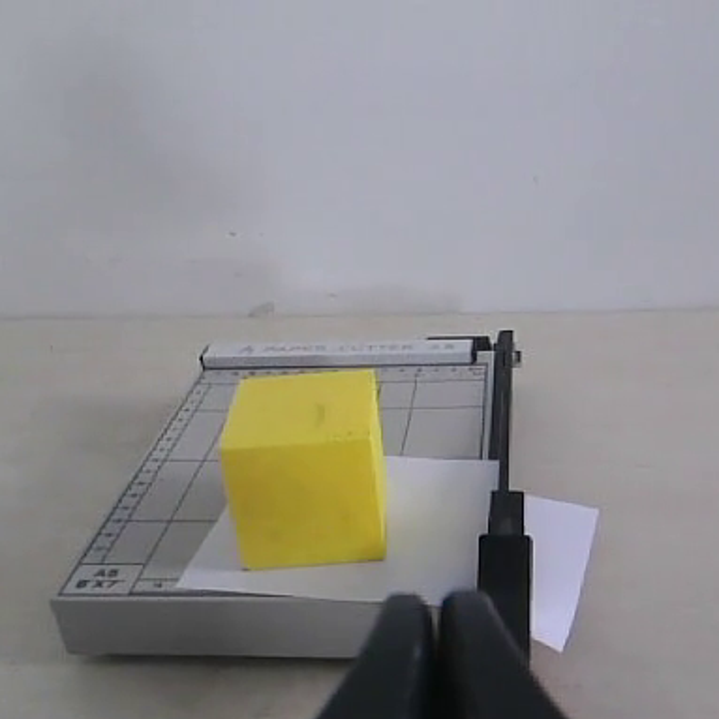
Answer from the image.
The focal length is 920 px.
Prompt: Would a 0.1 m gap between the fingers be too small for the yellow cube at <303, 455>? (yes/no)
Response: no

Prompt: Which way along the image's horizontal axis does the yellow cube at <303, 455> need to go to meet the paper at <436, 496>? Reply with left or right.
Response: right

